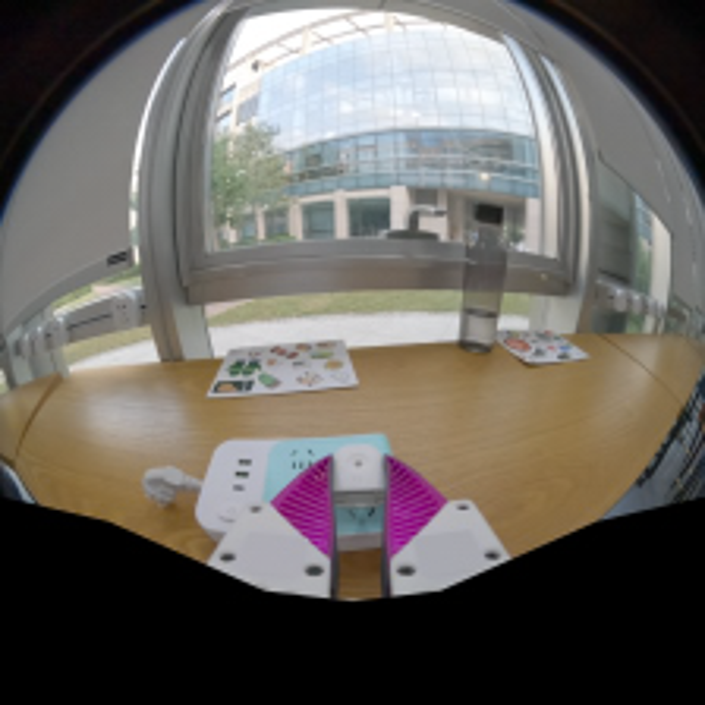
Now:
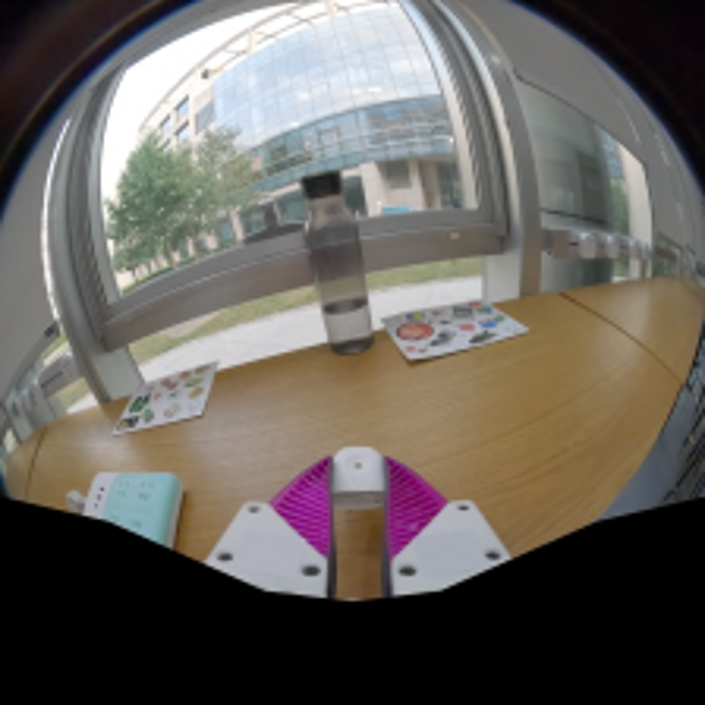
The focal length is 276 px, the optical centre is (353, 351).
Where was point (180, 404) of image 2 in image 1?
[318, 373]
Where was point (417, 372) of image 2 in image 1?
[534, 372]
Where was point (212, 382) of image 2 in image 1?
[349, 357]
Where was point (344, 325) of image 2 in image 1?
[476, 329]
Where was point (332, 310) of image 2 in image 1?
[471, 313]
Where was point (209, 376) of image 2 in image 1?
[341, 351]
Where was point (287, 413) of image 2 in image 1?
[454, 390]
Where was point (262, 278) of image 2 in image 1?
[399, 273]
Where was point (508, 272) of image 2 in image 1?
[567, 312]
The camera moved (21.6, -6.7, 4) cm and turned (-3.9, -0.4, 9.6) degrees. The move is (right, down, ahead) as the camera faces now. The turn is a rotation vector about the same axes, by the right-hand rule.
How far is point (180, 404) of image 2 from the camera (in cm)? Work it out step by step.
Match in image 1: (318, 373)
Lens distortion: too large to triangulate
Depth ≈ 35.1 cm
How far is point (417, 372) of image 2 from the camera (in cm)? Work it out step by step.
Match in image 1: (534, 372)
Lens distortion: too large to triangulate
Depth ≈ 33.2 cm
